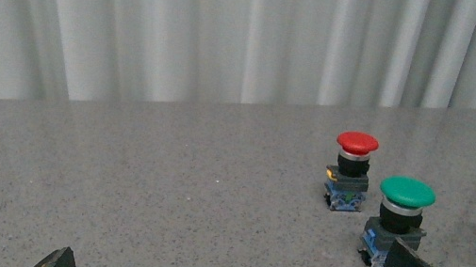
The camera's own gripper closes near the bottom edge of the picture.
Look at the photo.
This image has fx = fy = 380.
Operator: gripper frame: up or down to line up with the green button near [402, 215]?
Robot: You'd move down.
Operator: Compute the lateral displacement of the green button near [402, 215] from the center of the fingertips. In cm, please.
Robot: Approximately 15.4 centimeters to the right.
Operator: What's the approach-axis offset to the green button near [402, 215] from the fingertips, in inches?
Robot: 6.1 inches along the approach axis.
